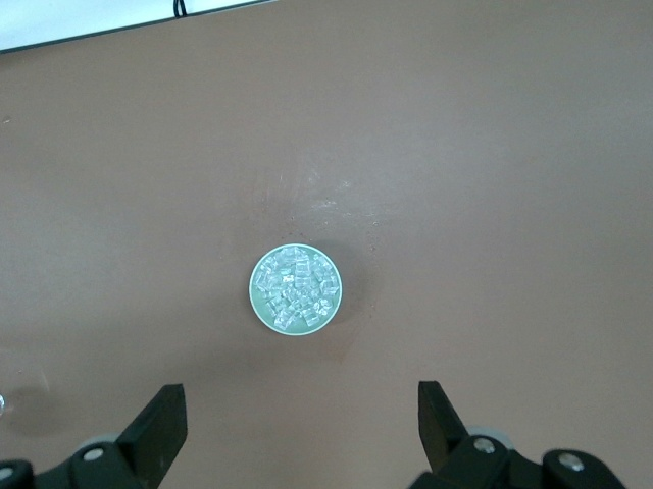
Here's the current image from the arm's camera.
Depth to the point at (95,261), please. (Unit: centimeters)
Around 62.1 centimeters.
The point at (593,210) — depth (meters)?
Around 0.620 meters.
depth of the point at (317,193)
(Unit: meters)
Around 0.618 meters.
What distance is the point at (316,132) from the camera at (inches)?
Around 24.1 inches.
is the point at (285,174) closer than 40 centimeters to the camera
No.
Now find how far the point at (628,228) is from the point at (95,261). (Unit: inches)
Around 33.4 inches.
